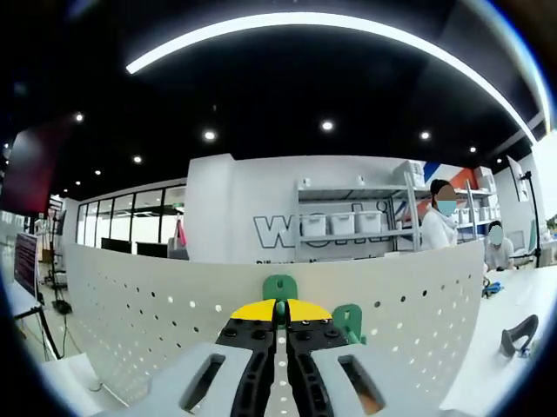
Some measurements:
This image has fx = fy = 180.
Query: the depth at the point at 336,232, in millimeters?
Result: Approx. 1988 mm
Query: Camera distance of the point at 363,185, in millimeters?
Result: Approx. 2070 mm
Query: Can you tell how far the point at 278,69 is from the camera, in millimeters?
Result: Approx. 1616 mm
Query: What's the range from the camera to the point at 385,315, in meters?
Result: Approx. 0.119 m
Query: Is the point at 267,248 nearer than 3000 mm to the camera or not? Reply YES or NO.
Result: YES
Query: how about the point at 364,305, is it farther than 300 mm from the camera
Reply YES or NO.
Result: NO
